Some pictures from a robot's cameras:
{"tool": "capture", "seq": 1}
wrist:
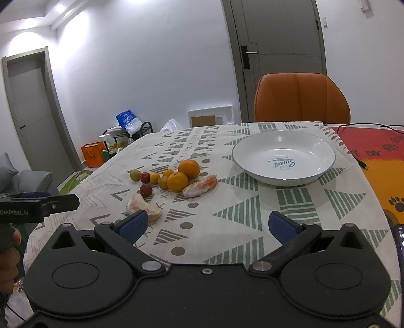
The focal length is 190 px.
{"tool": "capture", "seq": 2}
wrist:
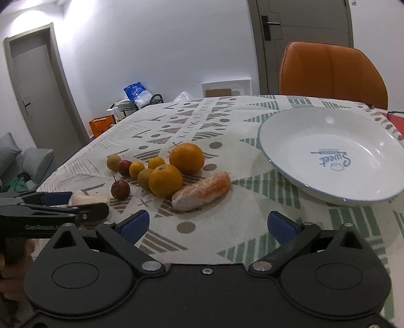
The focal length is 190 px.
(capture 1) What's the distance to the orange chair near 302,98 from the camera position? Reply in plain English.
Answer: The picture puts the orange chair near 302,98 at a depth of 0.76 m.
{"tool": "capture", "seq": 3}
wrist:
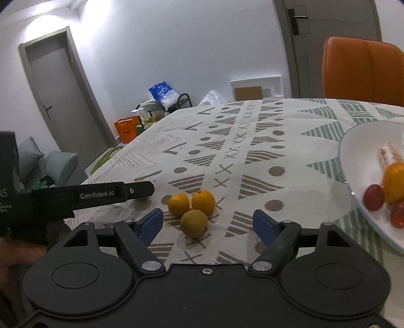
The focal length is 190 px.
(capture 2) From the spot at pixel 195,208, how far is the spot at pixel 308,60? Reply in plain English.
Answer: distance from the spot at pixel 195,208 to the spot at pixel 308,60 is roughly 0.67 m
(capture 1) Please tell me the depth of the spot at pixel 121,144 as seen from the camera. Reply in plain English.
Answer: The depth of the spot at pixel 121,144 is 2.10 m.
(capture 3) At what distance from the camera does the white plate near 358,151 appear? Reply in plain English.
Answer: The depth of the white plate near 358,151 is 0.16 m.
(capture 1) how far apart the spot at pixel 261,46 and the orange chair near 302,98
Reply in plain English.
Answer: The estimated distance from the orange chair near 302,98 to the spot at pixel 261,46 is 0.99 m.
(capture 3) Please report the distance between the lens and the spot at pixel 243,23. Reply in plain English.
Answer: The spot at pixel 243,23 appears at a camera distance of 1.17 m.
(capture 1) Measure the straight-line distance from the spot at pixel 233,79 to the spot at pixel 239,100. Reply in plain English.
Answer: A string stretched from the spot at pixel 233,79 to the spot at pixel 239,100 would measure 0.21 m.
